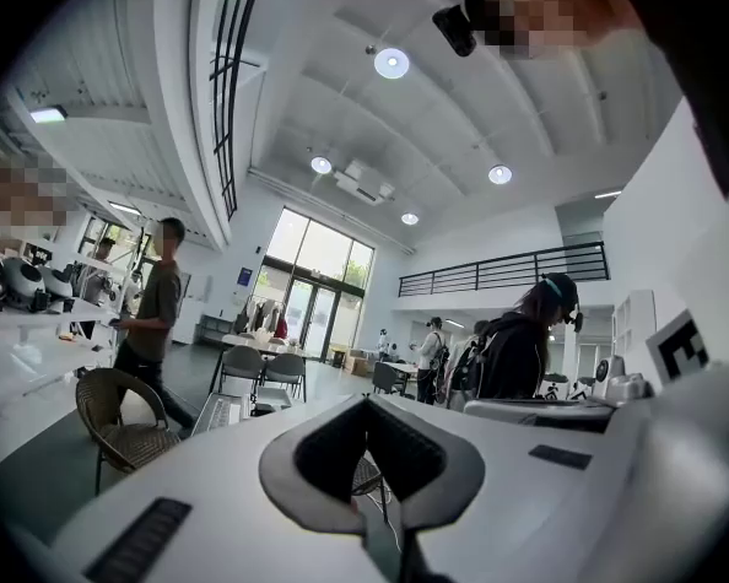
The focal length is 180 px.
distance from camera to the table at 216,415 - 0.61 m.
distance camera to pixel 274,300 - 4.79 m.
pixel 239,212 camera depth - 4.39 m.
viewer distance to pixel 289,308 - 5.01 m.
